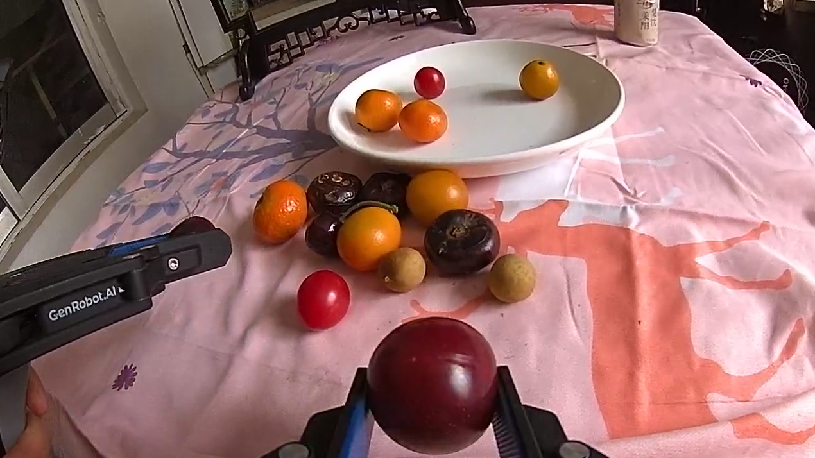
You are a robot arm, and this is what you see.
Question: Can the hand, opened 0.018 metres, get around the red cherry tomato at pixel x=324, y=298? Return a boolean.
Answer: false

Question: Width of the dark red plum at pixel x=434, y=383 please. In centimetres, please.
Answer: 3.5 centimetres

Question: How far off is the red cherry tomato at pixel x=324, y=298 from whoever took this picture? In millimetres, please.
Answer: 201 millimetres

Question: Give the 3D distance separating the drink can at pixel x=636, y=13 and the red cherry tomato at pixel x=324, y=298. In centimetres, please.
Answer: 51.4 centimetres

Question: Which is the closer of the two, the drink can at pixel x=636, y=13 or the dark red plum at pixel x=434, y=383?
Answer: the dark red plum

